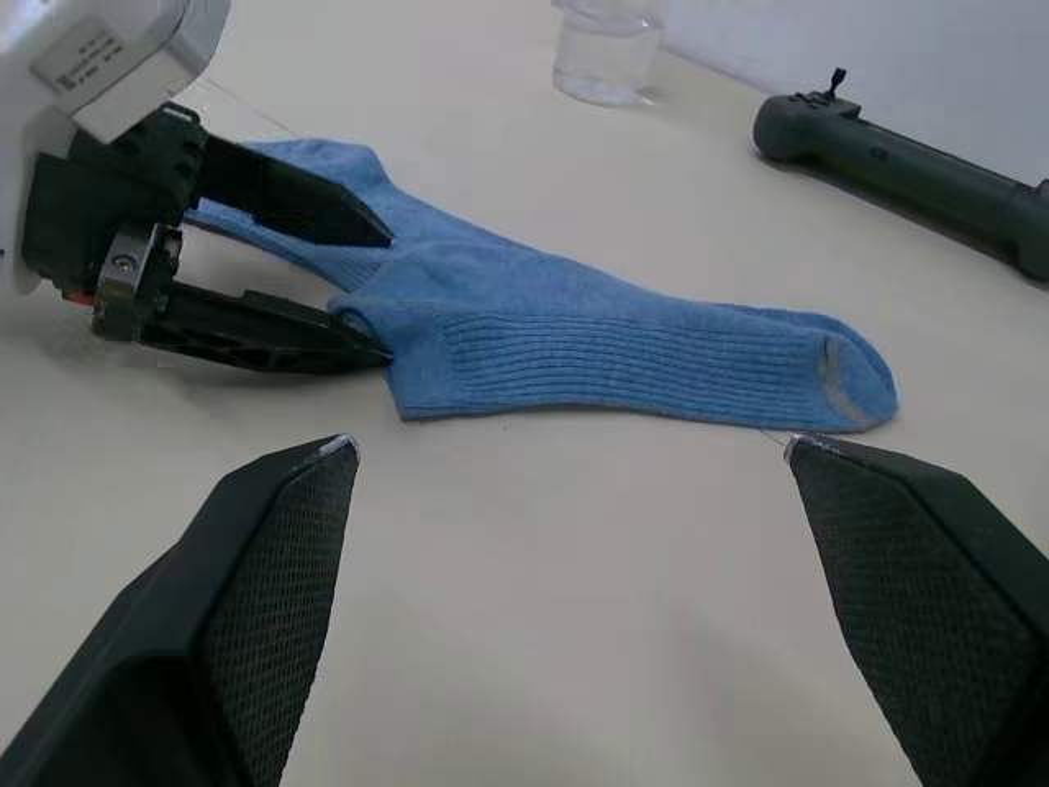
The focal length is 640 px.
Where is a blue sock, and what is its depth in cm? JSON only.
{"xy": [497, 327], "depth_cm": 24.2}
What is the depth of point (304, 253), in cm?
26.1
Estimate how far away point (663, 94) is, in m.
0.525
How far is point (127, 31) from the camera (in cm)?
13.9
